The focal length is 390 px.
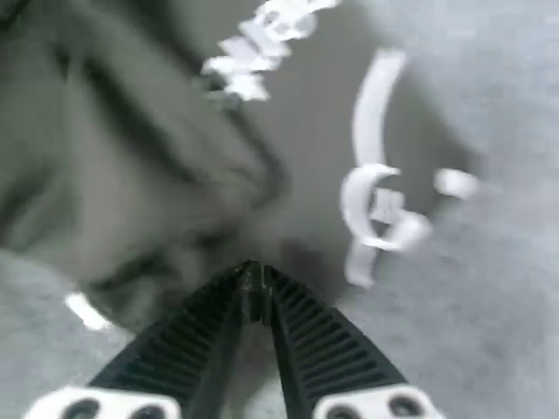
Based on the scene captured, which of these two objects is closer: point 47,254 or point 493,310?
point 47,254

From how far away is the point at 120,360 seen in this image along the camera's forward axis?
0.09m

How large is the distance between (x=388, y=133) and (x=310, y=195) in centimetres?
4.2

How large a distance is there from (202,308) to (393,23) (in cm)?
13.2

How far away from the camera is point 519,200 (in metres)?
0.18

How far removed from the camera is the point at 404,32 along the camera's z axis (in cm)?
16.0

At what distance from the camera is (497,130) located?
171mm

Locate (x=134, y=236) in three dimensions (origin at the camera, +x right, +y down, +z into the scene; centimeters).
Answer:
(-5.5, 0.9, 14.1)

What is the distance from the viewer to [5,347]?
0.520ft

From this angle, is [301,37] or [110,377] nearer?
[110,377]

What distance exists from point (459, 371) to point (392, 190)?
0.09 m

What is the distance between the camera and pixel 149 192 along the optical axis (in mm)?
141

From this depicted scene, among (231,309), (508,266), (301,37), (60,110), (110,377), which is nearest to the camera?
(110,377)

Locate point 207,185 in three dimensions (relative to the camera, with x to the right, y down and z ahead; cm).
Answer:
(-3.0, -0.9, 14.7)

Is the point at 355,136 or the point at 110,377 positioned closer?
the point at 110,377

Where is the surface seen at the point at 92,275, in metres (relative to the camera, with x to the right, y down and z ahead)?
(-0.070, 0.023, 0.141)

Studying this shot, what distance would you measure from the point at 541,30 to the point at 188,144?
0.16 metres

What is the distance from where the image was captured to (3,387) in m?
0.16

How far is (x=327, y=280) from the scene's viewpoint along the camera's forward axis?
6.46 inches

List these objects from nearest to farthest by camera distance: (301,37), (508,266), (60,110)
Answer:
(60,110), (301,37), (508,266)

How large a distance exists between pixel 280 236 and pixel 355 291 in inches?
1.75

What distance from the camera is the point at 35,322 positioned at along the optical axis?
0.16m

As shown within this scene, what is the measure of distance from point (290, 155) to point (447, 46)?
8.0 centimetres
